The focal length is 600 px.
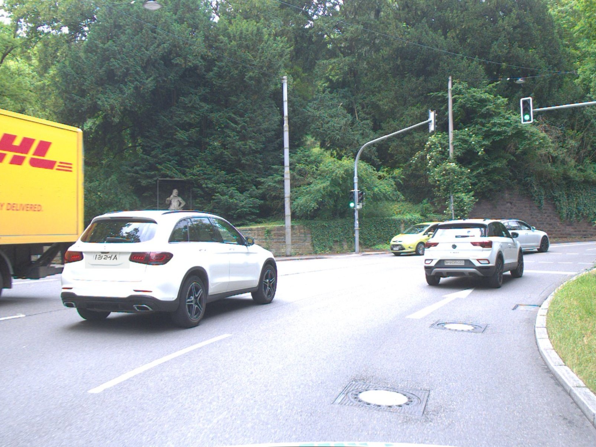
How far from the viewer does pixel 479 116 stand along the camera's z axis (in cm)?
3669

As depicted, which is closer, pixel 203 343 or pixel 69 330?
pixel 203 343

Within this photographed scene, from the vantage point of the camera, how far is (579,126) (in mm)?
41711

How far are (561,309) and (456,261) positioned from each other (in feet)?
14.3

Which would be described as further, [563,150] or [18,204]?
[563,150]

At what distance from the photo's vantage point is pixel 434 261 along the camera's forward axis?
13.7 metres

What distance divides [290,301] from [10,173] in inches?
215

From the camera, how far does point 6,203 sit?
1051cm

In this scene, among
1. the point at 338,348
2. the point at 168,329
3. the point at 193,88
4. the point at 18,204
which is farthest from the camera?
the point at 193,88

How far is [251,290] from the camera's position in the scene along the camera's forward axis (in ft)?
35.6

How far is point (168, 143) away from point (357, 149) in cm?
1140

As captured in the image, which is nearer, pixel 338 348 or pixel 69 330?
pixel 338 348

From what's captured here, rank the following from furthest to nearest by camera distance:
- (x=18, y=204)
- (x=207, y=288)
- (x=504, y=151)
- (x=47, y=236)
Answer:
(x=504, y=151)
(x=47, y=236)
(x=18, y=204)
(x=207, y=288)

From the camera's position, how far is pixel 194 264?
8.69 metres

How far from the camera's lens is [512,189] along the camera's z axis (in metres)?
38.4

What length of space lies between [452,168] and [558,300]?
86.9ft

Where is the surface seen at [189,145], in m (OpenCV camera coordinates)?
(-6.45, -4.42, 35.83)

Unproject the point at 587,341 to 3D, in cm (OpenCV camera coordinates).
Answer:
(327, 126, 671)

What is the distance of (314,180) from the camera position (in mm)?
34516

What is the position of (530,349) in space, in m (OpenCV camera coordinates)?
(2.91, 1.51, 7.47)

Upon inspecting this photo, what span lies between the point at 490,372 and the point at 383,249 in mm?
26637

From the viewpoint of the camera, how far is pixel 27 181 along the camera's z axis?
10.9 meters

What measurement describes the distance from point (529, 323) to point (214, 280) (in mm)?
4935
